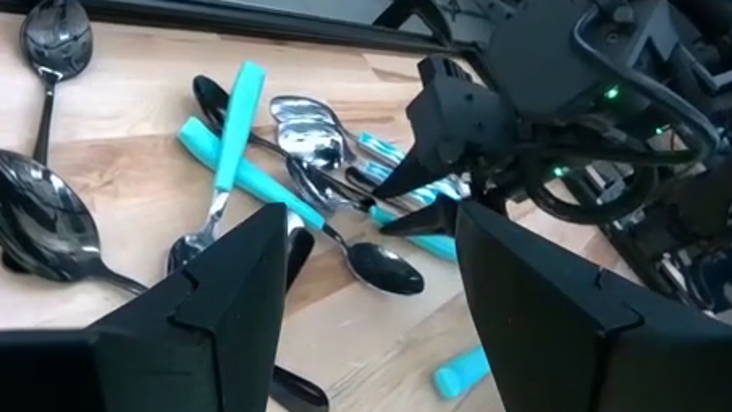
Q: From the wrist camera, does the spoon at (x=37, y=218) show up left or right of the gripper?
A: Left
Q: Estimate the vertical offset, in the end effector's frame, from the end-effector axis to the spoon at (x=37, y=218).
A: 5.1 centimeters down
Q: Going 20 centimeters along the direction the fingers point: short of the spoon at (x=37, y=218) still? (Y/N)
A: N
